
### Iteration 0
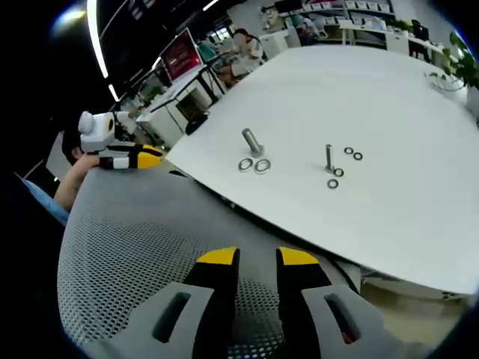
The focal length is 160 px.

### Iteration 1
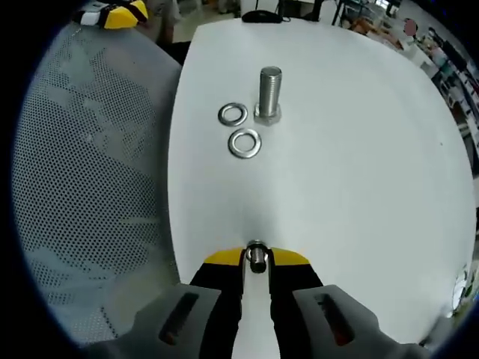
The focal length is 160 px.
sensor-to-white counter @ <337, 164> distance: 16.3cm.
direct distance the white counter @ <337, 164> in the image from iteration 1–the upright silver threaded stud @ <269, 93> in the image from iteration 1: 10.9cm.
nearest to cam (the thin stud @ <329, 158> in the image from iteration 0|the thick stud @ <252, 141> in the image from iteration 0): The thin stud.
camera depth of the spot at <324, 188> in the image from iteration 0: 24.6cm.
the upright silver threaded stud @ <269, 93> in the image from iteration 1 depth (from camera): 13.1cm.
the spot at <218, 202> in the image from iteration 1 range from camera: 15.6cm.
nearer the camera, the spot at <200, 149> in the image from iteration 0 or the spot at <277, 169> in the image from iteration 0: The spot at <277, 169> in the image from iteration 0.
